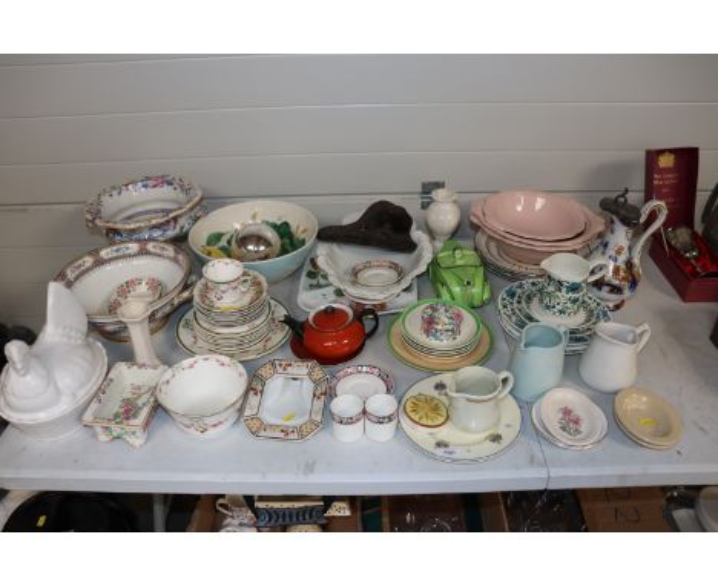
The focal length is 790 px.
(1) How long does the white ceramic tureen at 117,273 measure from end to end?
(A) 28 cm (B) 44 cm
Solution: A
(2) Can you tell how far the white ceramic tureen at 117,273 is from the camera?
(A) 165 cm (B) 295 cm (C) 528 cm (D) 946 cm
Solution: A
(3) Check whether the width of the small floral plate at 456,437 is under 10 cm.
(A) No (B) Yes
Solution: A
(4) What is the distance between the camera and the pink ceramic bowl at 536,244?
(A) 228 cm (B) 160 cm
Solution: B
